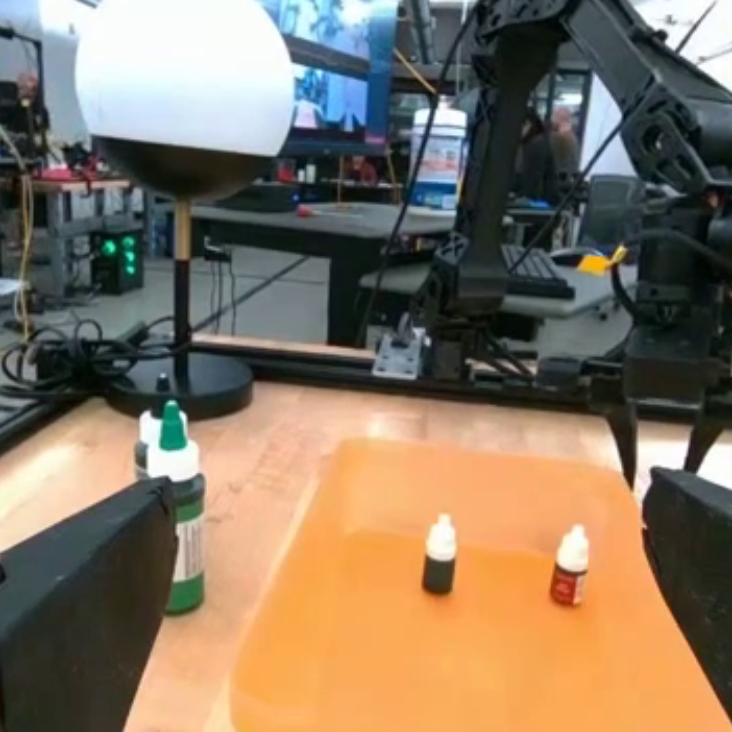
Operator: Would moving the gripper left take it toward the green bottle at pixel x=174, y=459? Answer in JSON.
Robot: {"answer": true}
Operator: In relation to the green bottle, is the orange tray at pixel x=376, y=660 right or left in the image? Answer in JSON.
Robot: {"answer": "right"}
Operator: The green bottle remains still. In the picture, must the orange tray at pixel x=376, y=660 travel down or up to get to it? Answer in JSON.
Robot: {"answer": "up"}
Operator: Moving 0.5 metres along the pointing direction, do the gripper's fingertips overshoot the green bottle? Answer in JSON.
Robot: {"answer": true}
